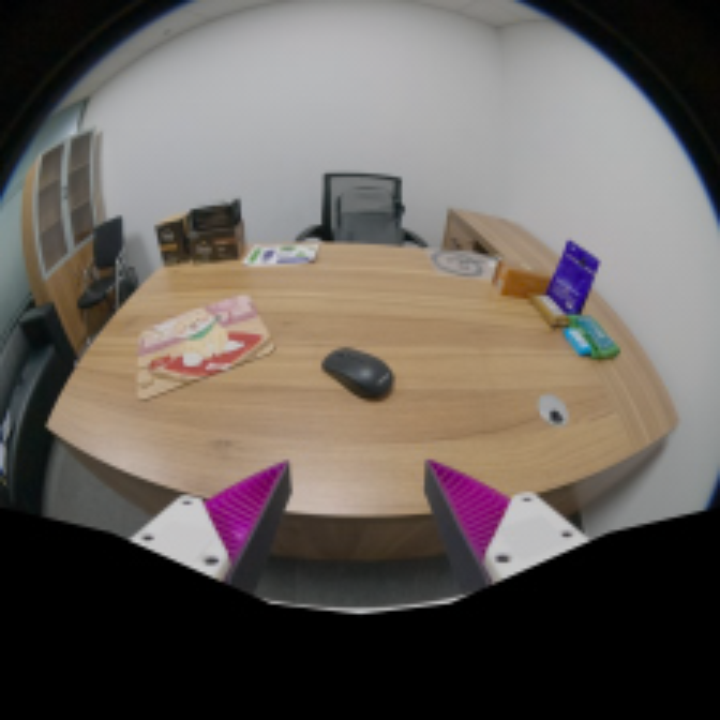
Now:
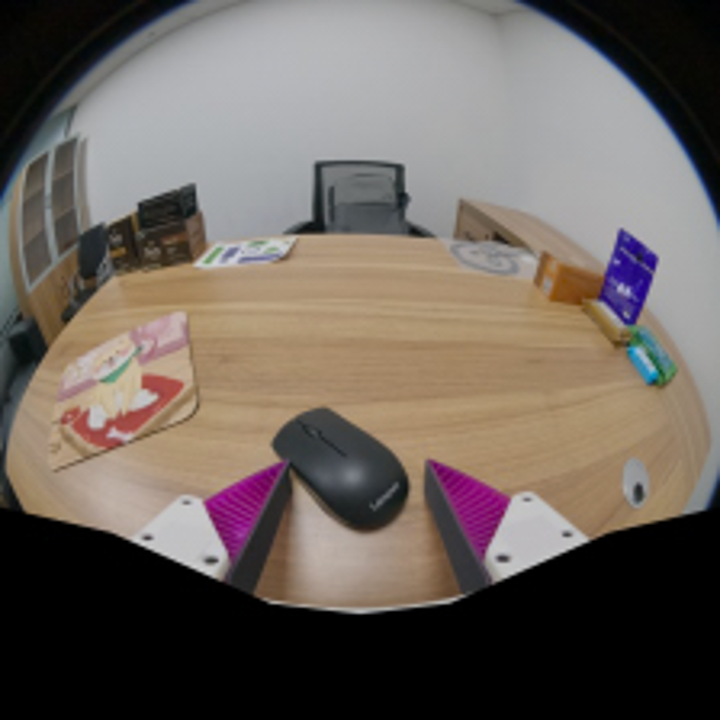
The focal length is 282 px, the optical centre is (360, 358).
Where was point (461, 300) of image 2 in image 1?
[432, 294]
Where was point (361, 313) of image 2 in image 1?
[368, 300]
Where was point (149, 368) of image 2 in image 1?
[231, 328]
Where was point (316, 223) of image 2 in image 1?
[324, 227]
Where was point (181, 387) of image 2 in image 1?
[261, 337]
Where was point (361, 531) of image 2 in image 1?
[371, 401]
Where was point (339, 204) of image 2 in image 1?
[345, 212]
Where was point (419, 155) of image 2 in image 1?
[415, 167]
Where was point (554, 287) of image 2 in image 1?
[504, 286]
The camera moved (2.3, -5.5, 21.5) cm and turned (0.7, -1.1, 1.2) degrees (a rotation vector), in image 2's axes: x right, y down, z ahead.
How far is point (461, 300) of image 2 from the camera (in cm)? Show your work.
In image 1: (432, 294)
Lens distortion: small
With the camera's turn undone = (432, 294) rotated by (-0.7, 1.1, -1.2) degrees = (436, 296)
Parallax in x = 436 − 461 = -25 px
Pixels from centre = 436 − 360 = 76 px
Depth = (focal length × move right − pixels from centre × move ahead) ÷ parallax = (282 × 2.3 − 76 × 21.5) ÷ (-25) = (648.6 − 1634) ÷ (-25) = -985.4 ÷ (-25) = 39.4 cm
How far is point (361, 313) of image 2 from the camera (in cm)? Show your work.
In image 1: (368, 300)
Lens distortion: small
With the camera's turn undone = (368, 300) rotated by (-0.7, 1.1, -1.2) degrees = (372, 303)
Parallax in x = 372 − 361 = 11 px
Pixels from centre = 372 − 360 = 12 px
Depth = (focal length × move right − pixels from centre × move ahead) ÷ parallax = (282 × 2.3 − 12 × 21.5) ÷ 11 = (648.6 − 258) ÷ 11 = 390.6 ÷ 11 = 35.5 cm
